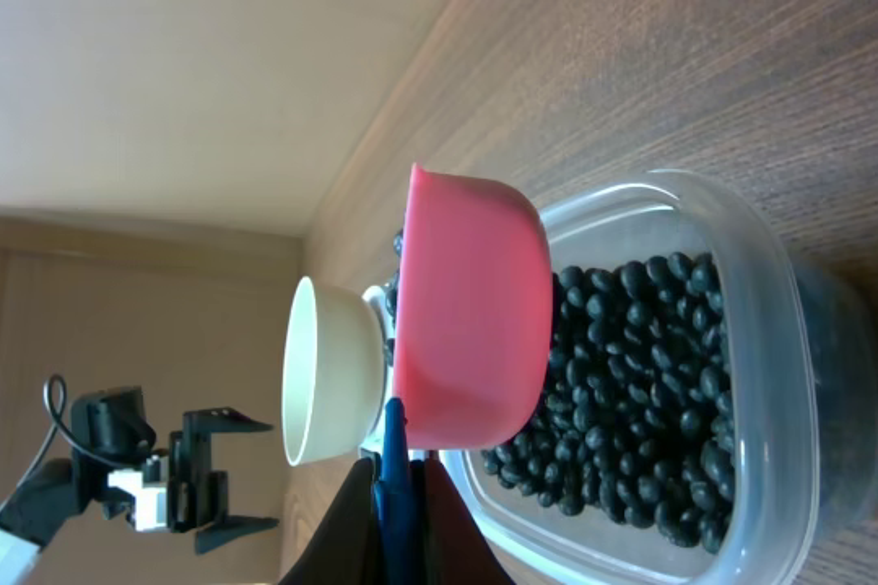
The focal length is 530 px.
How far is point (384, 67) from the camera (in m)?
0.597
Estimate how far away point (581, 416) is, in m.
0.186
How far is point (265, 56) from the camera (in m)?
0.588
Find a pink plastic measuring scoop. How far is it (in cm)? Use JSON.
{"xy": [473, 317], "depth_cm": 12.3}
